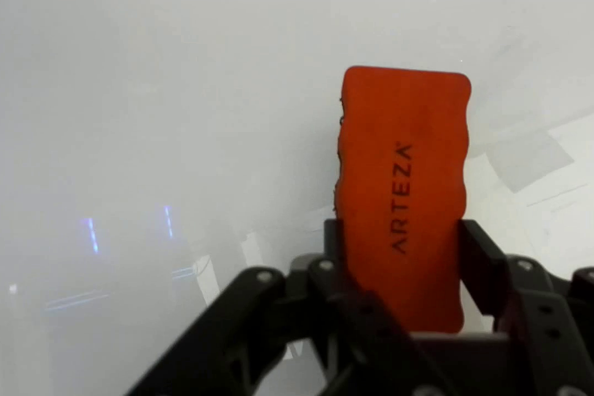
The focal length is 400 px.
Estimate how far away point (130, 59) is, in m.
0.264
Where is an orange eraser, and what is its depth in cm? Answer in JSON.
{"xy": [403, 136], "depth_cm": 16.7}
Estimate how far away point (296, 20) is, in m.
0.266
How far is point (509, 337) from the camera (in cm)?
9.7
